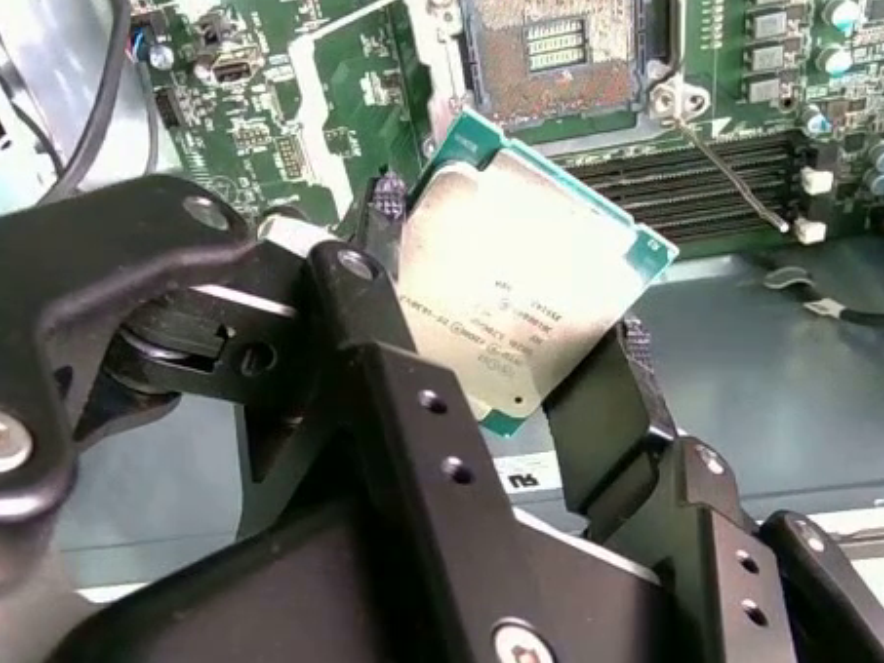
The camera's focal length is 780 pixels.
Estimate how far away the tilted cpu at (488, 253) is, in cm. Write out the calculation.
Physical size: about 4.6 cm
Edges: (415, 187), (592, 347)
Size in pixels = sqrt((592 - 415)^2 + (347 - 187)^2) = 239 px
Depth = focal length * physical size / size in pixels = 780 * 4.6 / 239 = 15.0 cm
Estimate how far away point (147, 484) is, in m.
0.277
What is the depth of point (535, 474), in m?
0.246
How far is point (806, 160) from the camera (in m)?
0.274
